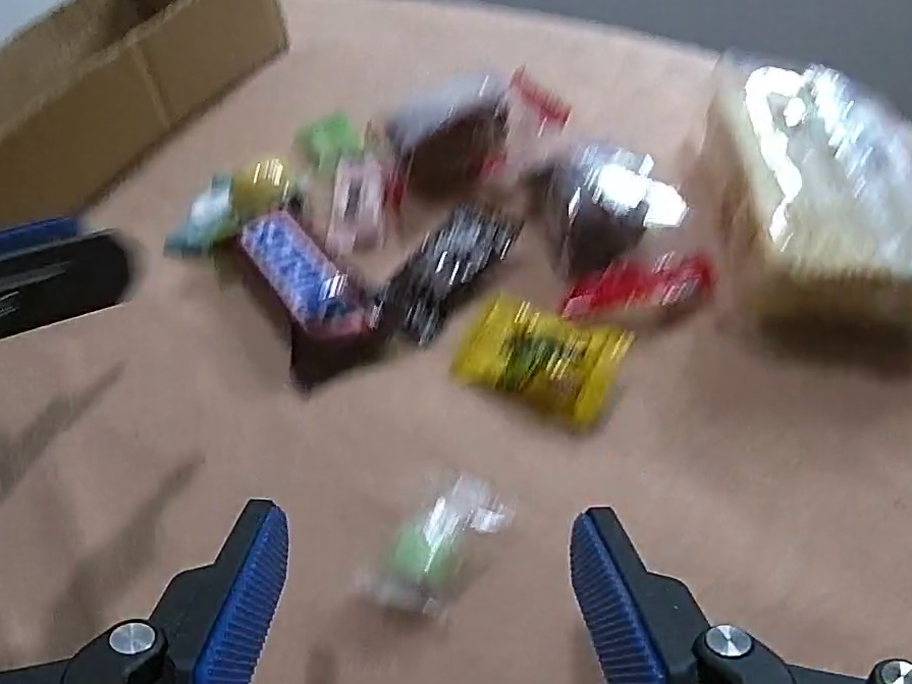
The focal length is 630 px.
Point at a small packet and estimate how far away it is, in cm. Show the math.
Position in the image: (518, 351)
Edges: (523, 400), (556, 317)
Size in pixels = sqrt((556 - 523)^2 + (400 - 317)^2) = 89 px
Actual size: about 2.7 cm
Distance from the camera = focal length * actual size / size in pixels = 630 * 2.7 / 89 = 19.1 cm
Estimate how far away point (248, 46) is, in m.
0.31
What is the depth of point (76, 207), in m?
0.27
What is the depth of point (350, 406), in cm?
18.8
